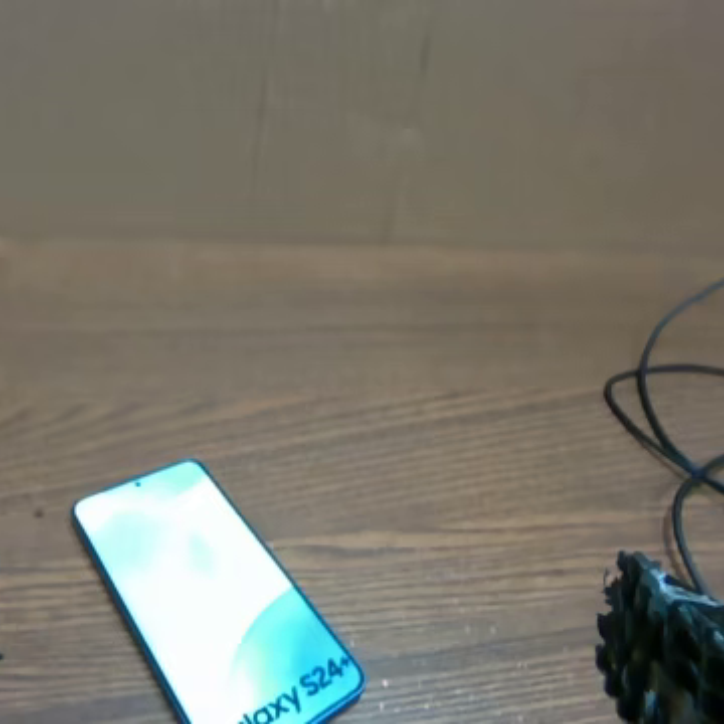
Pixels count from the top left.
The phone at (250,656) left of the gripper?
Yep.
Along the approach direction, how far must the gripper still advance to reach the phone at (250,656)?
Approx. 12.6 cm.
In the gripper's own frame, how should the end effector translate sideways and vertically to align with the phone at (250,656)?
2.4 cm left, then 16.5 cm down.
